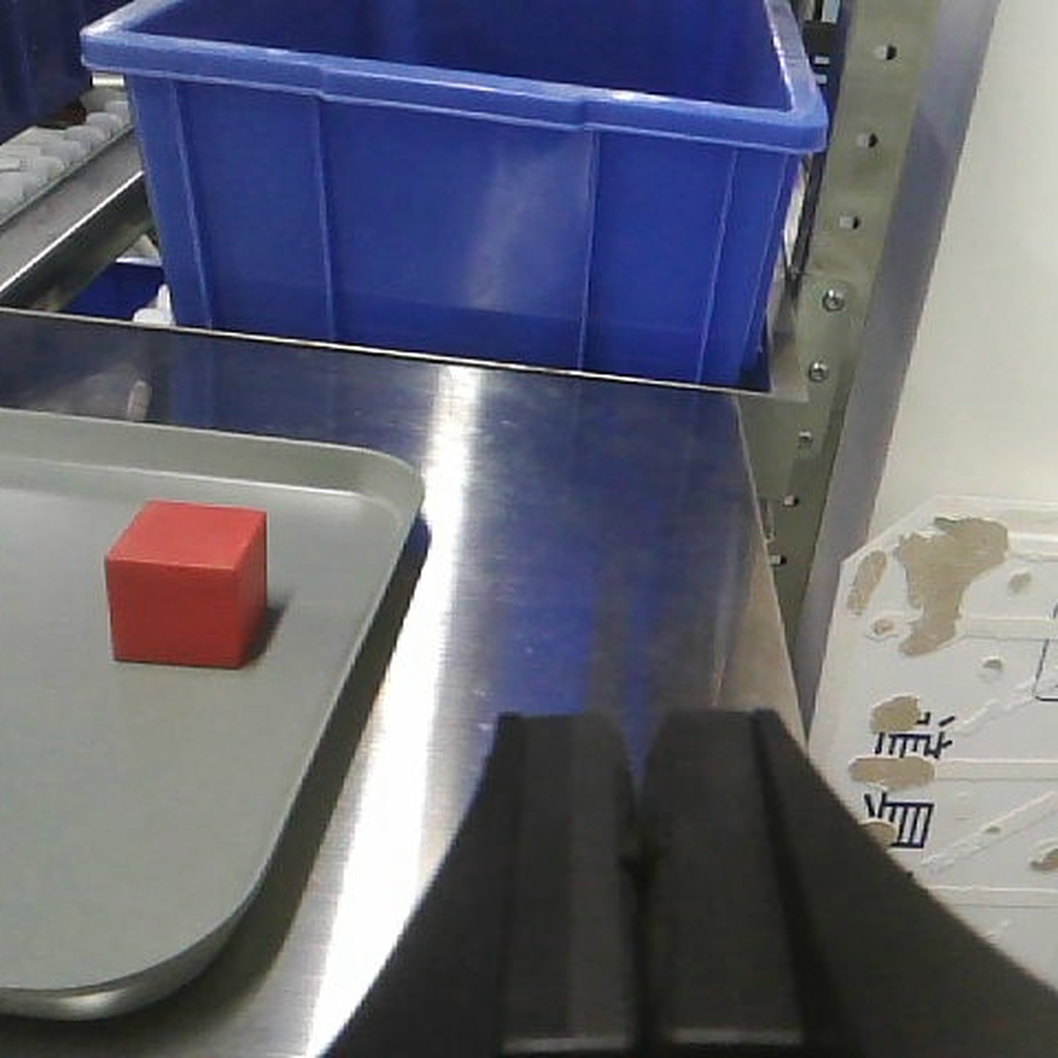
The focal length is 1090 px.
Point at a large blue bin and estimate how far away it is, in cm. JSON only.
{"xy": [532, 181], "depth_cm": 53.2}
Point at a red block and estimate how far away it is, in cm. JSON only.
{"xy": [184, 567], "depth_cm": 30.0}
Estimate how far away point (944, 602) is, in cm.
87.7
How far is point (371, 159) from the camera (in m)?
0.530
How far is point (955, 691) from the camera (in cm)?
91.1
